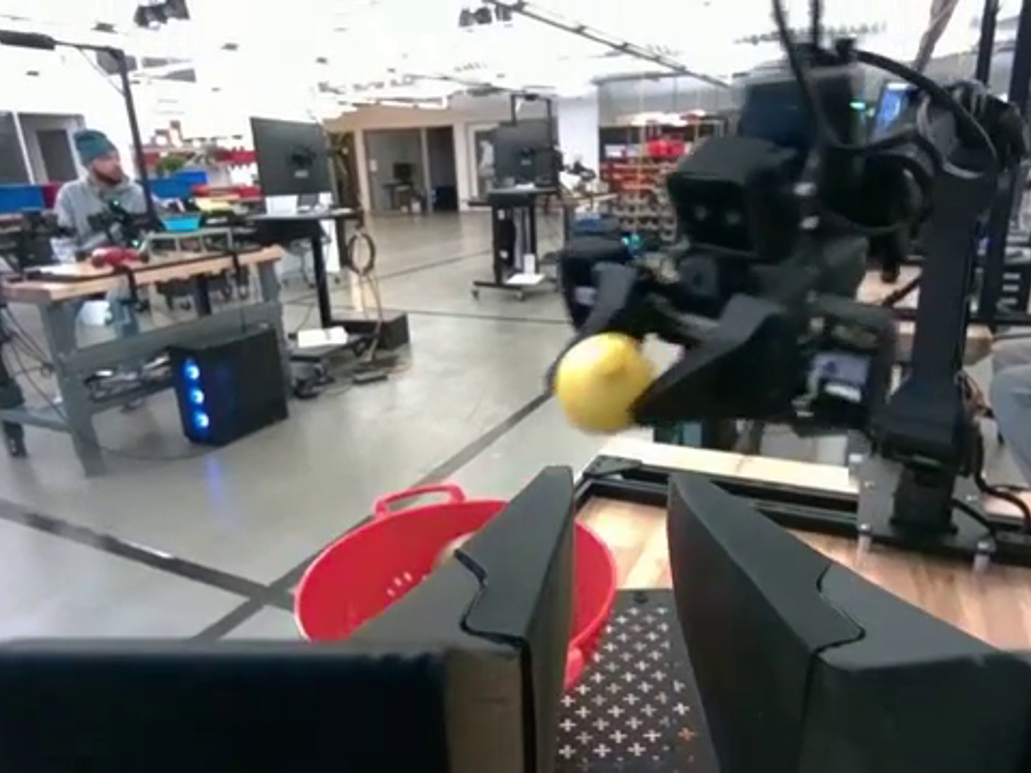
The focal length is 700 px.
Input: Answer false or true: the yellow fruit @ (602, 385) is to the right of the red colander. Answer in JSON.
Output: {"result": "true"}
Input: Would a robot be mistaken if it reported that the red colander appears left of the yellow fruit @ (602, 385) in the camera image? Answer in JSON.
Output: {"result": "no"}
